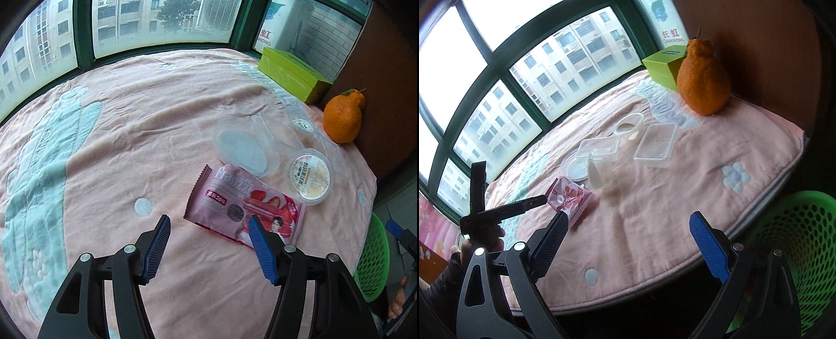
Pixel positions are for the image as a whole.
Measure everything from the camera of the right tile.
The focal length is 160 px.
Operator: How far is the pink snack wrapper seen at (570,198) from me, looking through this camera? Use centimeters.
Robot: 28.8 centimeters
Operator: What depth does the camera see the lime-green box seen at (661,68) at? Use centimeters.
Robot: 36.5 centimeters
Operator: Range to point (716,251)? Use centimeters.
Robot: 6.9 centimeters
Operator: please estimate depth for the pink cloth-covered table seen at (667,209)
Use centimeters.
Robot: 19.9 centimeters
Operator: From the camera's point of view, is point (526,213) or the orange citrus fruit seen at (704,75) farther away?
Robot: point (526,213)
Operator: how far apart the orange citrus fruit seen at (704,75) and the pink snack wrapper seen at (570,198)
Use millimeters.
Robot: 324 millimeters
